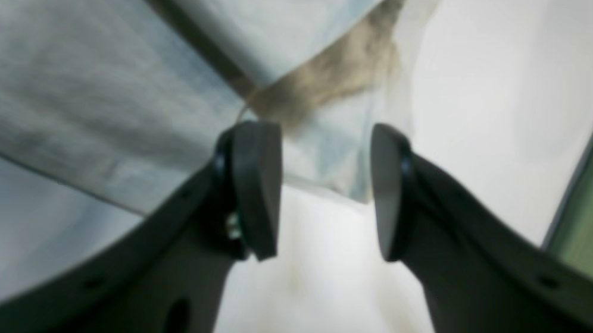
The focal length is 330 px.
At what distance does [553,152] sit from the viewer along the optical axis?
0.690ft

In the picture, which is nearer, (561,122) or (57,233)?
(57,233)

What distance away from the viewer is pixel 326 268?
0.577ft

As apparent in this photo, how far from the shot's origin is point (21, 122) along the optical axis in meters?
0.128

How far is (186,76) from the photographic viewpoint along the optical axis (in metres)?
0.143

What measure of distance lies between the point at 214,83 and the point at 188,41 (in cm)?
1.9

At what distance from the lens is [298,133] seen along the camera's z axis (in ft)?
0.521

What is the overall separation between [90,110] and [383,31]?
0.135m

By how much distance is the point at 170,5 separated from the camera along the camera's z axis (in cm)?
13.6

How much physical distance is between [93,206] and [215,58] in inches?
3.11

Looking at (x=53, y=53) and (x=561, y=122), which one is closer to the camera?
(x=53, y=53)

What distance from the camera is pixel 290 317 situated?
0.570 feet

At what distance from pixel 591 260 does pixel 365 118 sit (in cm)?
23.0

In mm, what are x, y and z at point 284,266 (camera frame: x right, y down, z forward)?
(-6, 52, 169)

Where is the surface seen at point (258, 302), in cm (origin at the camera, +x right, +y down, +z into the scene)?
(-1.9, 7.0, 16.7)

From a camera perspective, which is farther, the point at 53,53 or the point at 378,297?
the point at 378,297

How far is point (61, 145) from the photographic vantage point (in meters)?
0.134

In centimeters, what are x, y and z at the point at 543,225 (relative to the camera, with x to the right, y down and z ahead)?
(17.7, 4.2, 21.8)

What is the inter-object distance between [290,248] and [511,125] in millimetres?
157

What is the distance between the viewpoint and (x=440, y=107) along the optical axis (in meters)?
0.179

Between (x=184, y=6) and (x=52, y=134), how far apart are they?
0.071m
